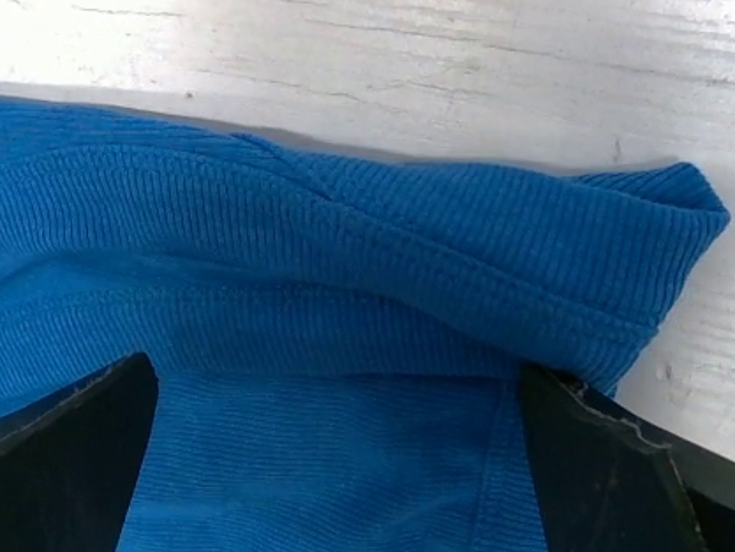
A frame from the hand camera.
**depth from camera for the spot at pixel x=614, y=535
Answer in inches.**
I'd say 3.8 inches.

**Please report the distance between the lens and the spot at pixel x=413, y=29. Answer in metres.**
Estimated at 0.134 metres.

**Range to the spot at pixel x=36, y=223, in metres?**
It's about 0.160 metres away.

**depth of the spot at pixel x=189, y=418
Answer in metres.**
It's about 0.172 metres away.

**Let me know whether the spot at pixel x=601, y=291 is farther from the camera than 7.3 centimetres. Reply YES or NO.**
YES

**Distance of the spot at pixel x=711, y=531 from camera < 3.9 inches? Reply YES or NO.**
YES

